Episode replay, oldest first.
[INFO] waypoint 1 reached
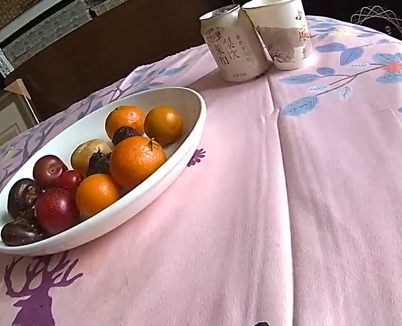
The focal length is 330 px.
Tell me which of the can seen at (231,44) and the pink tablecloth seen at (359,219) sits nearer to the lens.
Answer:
the pink tablecloth
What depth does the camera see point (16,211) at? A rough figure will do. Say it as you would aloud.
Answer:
twenty-eight centimetres
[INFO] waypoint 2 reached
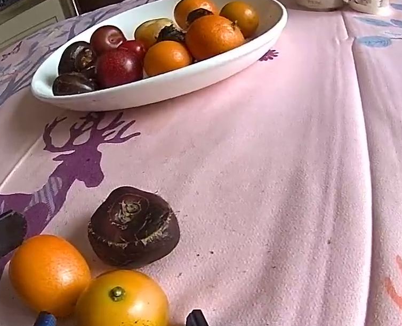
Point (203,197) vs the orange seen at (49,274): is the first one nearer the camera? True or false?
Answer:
false
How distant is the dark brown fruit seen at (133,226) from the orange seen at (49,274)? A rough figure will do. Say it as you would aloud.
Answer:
four centimetres
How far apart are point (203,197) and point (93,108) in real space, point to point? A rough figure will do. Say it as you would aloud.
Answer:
twelve centimetres
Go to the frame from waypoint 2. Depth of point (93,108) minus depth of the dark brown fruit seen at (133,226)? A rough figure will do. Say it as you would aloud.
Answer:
ten centimetres
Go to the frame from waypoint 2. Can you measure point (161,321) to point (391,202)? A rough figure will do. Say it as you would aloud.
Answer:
twelve centimetres
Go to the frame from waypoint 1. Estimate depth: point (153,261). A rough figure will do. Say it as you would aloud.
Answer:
twenty-one centimetres
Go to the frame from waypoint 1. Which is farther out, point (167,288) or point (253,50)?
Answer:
point (253,50)
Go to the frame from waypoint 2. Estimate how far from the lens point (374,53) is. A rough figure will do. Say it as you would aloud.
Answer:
twenty-five centimetres
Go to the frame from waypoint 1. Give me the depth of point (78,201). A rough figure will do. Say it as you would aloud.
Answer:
twenty-four centimetres
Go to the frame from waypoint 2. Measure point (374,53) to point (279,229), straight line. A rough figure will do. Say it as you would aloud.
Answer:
twenty centimetres
